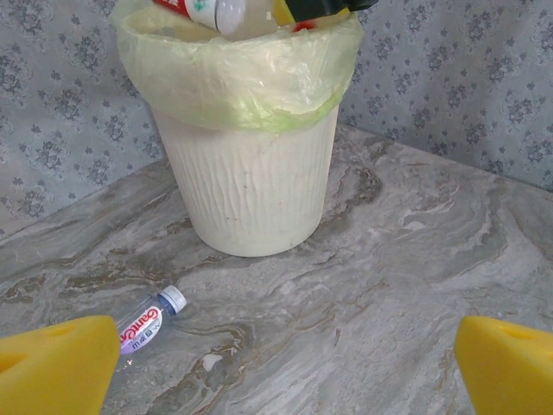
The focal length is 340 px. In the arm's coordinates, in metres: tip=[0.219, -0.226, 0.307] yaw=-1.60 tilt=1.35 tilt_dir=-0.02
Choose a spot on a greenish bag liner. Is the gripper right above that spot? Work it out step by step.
Greenish bag liner: at (242, 79)
Where the gripper would land: below the picture
Error right in the picture: about -0.036 m
Error up in the picture: about 0.251 m
Picture right, in the arm's axes = (cos(yaw), sin(yaw)) = (cos(-1.60), sin(-1.60)) = (-0.029, -1.000)
Picture up, in the arm's axes = (-sin(yaw), cos(yaw)) = (1.000, -0.029)
Move = error right * picture right + error up * picture up = -0.036 * (-0.029, -1.000) + 0.251 * (1.000, -0.029) = (0.252, 0.029) m
New position = tip + move = (0.219, -0.226) + (0.252, 0.029) = (0.471, -0.197) m
Distance to move = sqrt(0.252^2 + 0.029^2) = 0.254 m
Lined up (within 0.02 m)? 0.254 >= 0.02, so no
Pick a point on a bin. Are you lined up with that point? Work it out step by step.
Bin: at (251, 191)
Where the gripper would land: below the picture
Error right in the picture: about -0.044 m
Error up in the picture: about 0.275 m
Picture right, in the arm's axes = (cos(yaw), sin(yaw)) = (cos(-1.60), sin(-1.60)) = (-0.029, -1.000)
Picture up, in the arm's axes = (-sin(yaw), cos(yaw)) = (1.000, -0.029)
Move = error right * picture right + error up * picture up = -0.044 * (-0.029, -1.000) + 0.275 * (1.000, -0.029) = (0.276, 0.036) m
New position = tip + move = (0.219, -0.226) + (0.276, 0.036) = (0.495, -0.190) m
Distance to move = sqrt(0.276^2 + 0.036^2) = 0.278 m
Lined up (within 0.02 m)? 0.278 >= 0.02, so no
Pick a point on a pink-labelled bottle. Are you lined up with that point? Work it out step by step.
Pink-labelled bottle: at (146, 324)
Where the gripper would land: below the picture
Error right in the picture: about -0.156 m
Error up in the picture: about 0.155 m
Picture right, in the arm's axes = (cos(yaw), sin(yaw)) = (cos(-1.60), sin(-1.60)) = (-0.029, -1.000)
Picture up, in the arm's axes = (-sin(yaw), cos(yaw)) = (1.000, -0.029)
Move = error right * picture right + error up * picture up = -0.156 * (-0.029, -1.000) + 0.155 * (1.000, -0.029) = (0.160, 0.152) m
New position = tip + move = (0.219, -0.226) + (0.160, 0.152) = (0.379, -0.074) m
Distance to move = sqrt(0.160^2 + 0.152^2) = 0.221 m
Lined up (within 0.02 m)? 0.221 >= 0.02, so no
